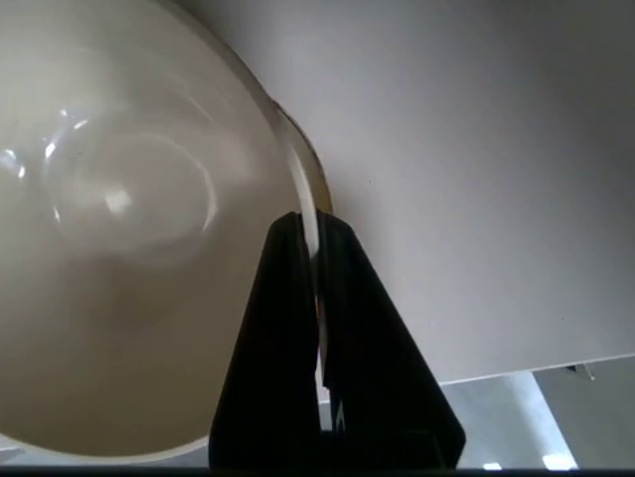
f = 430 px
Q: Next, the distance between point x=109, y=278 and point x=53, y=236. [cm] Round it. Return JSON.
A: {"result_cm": 3}
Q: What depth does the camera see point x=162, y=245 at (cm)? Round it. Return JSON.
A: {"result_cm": 19}
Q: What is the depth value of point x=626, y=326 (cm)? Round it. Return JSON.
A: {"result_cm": 20}
